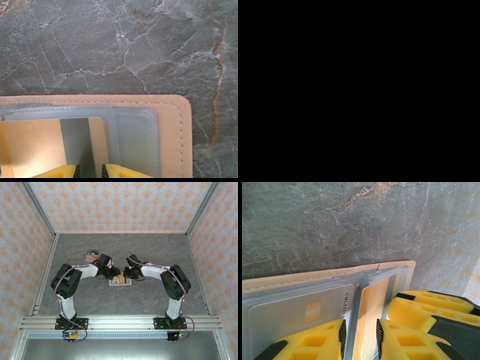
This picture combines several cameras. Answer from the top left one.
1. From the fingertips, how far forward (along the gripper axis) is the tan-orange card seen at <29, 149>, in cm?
1.8 centimetres
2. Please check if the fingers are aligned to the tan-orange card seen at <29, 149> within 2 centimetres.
No
